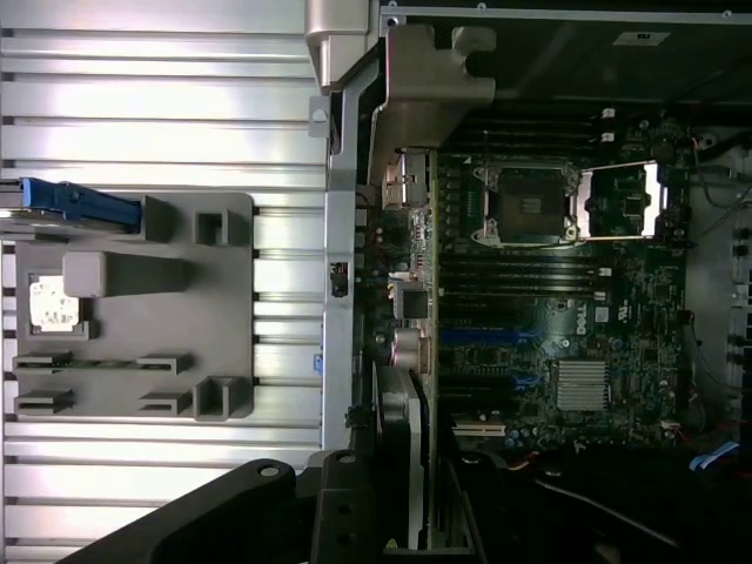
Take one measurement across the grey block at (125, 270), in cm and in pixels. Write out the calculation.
Actual span ≈ 2.8 cm
Edges: (125, 254), (125, 295)
Apparent span = 295 - 254 = 41 px
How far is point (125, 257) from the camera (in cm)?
31.3
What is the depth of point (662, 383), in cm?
41.4
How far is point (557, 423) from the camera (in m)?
0.414
